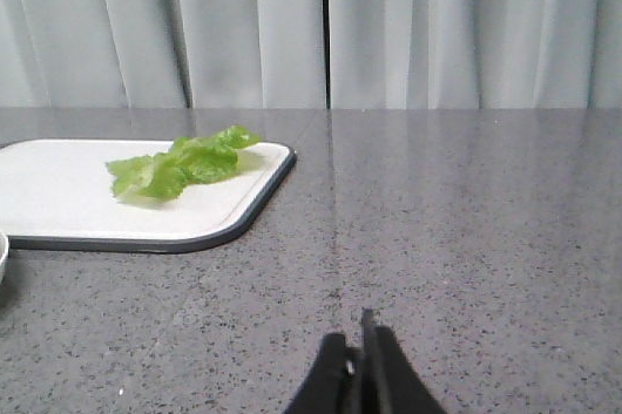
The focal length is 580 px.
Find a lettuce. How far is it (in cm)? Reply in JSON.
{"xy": [160, 177], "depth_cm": 46.5}
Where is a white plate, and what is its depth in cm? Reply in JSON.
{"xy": [1, 239], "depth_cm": 36.8}
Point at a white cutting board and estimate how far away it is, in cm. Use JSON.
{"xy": [42, 189], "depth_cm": 49.2}
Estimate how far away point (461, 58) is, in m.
0.736
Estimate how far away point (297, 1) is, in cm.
73.3
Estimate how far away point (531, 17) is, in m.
0.710
